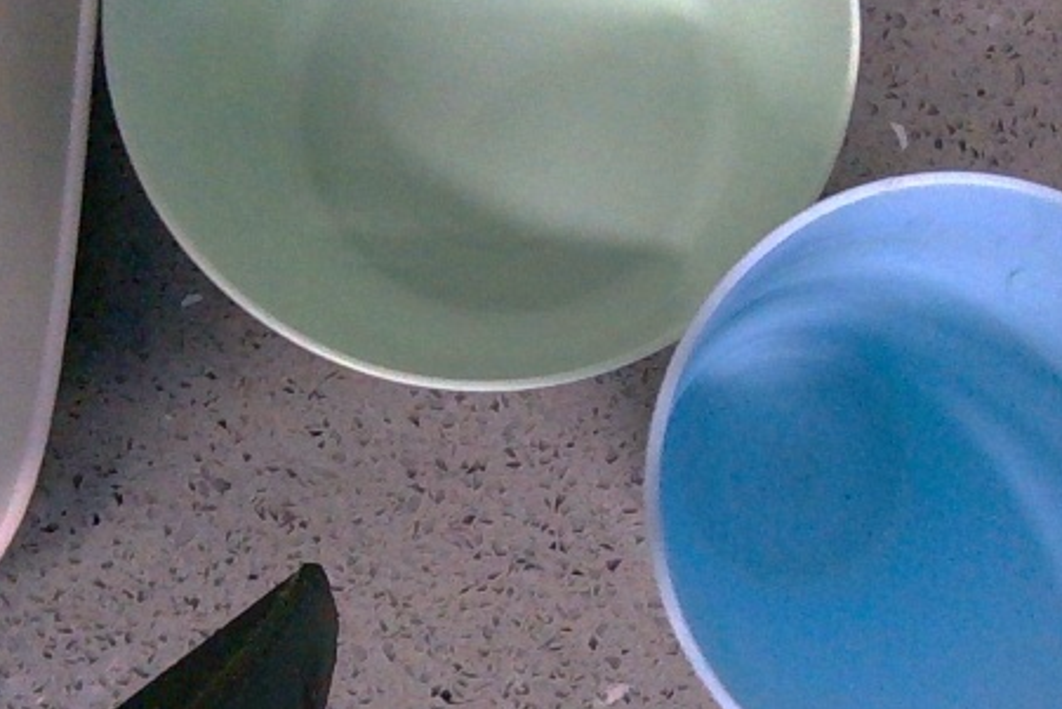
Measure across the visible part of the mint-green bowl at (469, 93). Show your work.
Real size ≈ 11.3 cm
Edges: (116, 108), (848, 108)
Apparent size = 848 - 116 = 732 px
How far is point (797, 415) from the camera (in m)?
0.19
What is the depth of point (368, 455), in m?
0.19
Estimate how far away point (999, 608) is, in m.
0.14
